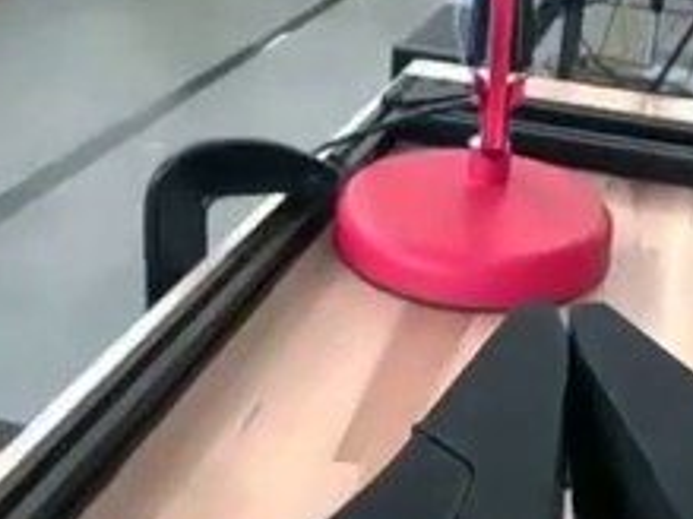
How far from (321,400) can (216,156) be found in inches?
6.72

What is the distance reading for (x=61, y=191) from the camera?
2662mm

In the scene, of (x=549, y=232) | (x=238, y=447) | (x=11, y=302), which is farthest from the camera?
(x=11, y=302)

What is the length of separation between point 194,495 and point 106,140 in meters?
2.702

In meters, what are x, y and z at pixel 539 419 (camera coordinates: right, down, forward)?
(0.015, 0.012, 0.077)

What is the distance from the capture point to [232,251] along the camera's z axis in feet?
1.685

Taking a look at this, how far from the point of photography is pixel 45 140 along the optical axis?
9.751ft

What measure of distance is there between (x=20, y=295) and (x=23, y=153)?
80.3 cm

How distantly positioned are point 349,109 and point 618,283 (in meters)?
2.739

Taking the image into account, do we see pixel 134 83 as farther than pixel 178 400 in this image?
Yes

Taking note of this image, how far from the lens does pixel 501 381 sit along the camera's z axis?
0.275ft

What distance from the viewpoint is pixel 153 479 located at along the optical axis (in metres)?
0.389

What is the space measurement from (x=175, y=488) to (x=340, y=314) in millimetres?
136

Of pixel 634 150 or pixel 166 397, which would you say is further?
pixel 634 150

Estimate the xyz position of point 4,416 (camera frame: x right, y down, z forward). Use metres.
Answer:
(-0.563, 0.258, 1.829)

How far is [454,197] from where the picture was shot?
1.796ft

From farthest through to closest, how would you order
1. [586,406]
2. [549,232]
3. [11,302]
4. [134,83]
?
1. [134,83]
2. [11,302]
3. [549,232]
4. [586,406]

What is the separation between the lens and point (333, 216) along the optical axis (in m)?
0.565

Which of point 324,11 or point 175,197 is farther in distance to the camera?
point 324,11

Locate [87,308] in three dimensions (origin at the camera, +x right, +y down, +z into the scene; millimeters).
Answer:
(-508, 93, 2144)

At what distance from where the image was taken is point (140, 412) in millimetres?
412

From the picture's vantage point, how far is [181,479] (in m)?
0.389

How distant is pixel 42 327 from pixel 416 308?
170.1cm
